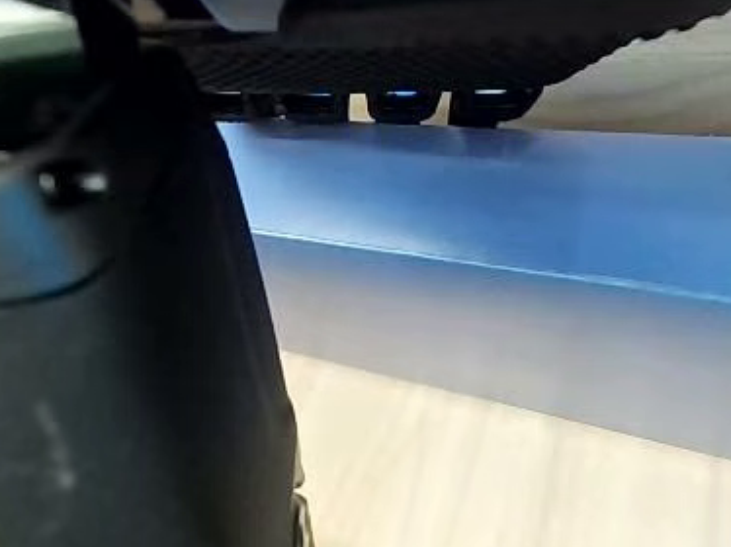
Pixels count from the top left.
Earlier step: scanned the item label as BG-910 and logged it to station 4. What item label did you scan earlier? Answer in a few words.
Label BG-910
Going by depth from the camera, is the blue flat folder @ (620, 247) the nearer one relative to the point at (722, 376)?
yes
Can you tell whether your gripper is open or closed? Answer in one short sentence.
I can't tell for sure from this view whether the gripper is open or closed.
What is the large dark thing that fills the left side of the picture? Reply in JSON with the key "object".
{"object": "black gripper part"}
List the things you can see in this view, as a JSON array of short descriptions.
["black gripper part", "dark textured part along the top", "flat blue translucent-looking item", "light wood-look surface"]
